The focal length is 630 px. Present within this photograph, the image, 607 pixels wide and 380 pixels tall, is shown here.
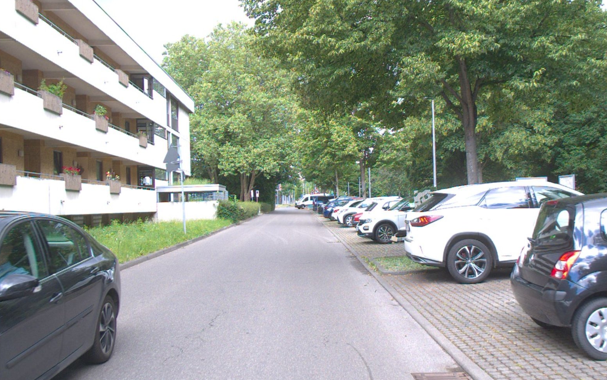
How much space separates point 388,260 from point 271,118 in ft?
192

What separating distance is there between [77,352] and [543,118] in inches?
1534

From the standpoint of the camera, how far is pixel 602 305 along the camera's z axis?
571 cm

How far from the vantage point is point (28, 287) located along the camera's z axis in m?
4.05

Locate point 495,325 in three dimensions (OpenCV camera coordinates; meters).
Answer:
(2.28, 1.53, 7.39)

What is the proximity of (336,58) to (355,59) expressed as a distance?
0.75 metres

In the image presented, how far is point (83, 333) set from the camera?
532cm

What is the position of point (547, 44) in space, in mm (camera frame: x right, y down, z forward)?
(4729, -2684, 12165)

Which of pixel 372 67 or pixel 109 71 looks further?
pixel 109 71

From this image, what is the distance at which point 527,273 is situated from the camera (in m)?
6.87

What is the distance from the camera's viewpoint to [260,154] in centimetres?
7084

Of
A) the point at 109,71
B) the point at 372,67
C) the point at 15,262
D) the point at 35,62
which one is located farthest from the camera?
the point at 109,71

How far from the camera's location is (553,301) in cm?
590

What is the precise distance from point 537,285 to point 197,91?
233ft

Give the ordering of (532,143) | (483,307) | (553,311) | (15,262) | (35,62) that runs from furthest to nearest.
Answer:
1. (532,143)
2. (35,62)
3. (483,307)
4. (553,311)
5. (15,262)

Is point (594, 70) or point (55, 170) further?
point (55, 170)

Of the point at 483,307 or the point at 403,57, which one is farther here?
the point at 403,57

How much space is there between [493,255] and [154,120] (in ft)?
106

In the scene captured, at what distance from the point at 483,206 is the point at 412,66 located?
9.44 ft

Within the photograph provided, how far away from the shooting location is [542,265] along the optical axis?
6269 millimetres

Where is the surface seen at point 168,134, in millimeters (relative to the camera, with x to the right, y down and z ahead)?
(-10088, -3950, 47324)

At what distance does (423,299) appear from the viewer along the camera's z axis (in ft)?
31.7

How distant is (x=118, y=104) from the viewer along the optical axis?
3452 cm
